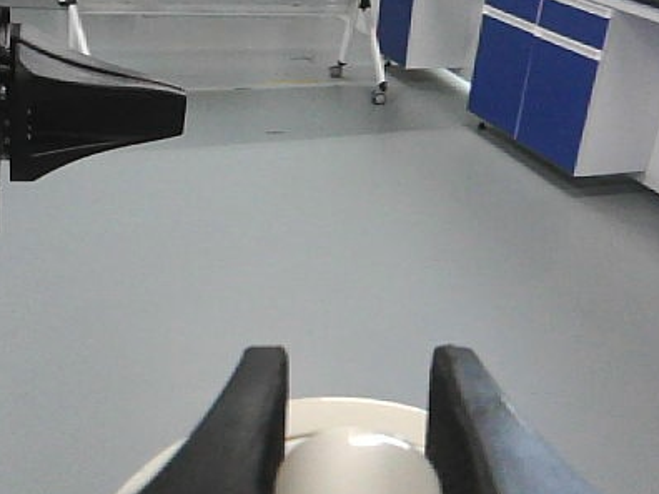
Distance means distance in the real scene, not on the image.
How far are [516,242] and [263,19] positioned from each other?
1.740 m

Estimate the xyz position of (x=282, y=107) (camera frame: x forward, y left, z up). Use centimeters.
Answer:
(360.1, 21.1, 61.6)

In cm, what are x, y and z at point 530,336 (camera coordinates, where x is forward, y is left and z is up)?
(206.6, -50.3, -22.7)

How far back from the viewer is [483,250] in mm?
2487

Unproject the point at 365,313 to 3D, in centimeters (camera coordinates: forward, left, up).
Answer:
(210.0, -9.1, -17.1)

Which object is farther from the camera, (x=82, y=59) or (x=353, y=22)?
(x=353, y=22)

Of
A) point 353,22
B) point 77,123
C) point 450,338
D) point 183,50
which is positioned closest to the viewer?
point 77,123

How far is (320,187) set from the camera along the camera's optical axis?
2.821 m

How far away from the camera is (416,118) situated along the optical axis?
3615mm

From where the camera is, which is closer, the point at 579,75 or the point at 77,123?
the point at 77,123

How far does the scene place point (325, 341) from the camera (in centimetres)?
197.2

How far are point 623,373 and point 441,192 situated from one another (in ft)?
3.575

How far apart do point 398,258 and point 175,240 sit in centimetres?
64.7

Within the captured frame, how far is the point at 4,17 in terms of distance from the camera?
1.144 ft

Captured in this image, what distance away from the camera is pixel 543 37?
296.6cm

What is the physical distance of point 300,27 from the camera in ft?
12.424

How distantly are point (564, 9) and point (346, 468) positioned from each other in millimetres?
2990

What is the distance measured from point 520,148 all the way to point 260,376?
3.375 m

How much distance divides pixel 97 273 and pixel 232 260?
0.357m

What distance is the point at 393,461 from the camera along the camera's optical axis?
0.336 feet

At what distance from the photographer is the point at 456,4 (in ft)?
12.737

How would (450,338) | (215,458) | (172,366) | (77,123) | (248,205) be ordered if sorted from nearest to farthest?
(215,458)
(77,123)
(172,366)
(450,338)
(248,205)
